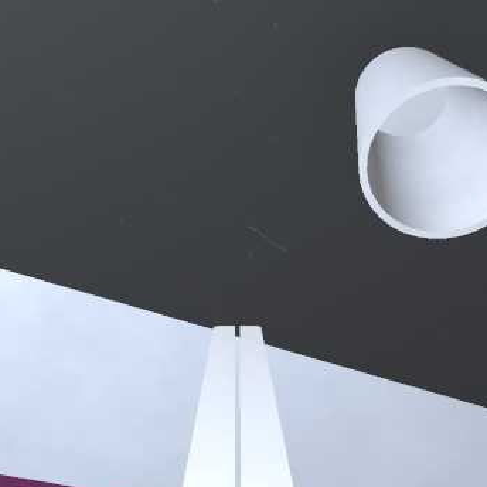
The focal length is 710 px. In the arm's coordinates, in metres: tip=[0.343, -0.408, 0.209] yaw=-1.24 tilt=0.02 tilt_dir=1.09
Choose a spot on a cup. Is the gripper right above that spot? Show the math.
Cup: pixel (439, 145)
Spot straight below the gripper: (242, 82)
Offset right in the image ≈ 0.091 m
Offset up in the image ≈ -0.023 m
Image right, in the arm's axes = (cos(yaw), sin(yaw)) = (cos(-1.24), sin(-1.24)) = (0.325, -0.946)
Image up, in the arm's axes = (-sin(yaw), cos(yaw)) = (0.946, 0.325)
Move = offset right · image right + offset up · image up = 0.091 · (0.325, -0.946) + (-0.023) · (0.946, 0.325) = (0.008, -0.094) m
Goal = tip + move = (0.343, -0.408) + (0.008, -0.094) = (0.351, -0.502) m
Length of the move = √(0.008² + (-0.094)²) = 0.094 m
Lined up (within 0.02 m)? 0.094 ≥ 0.02, so no
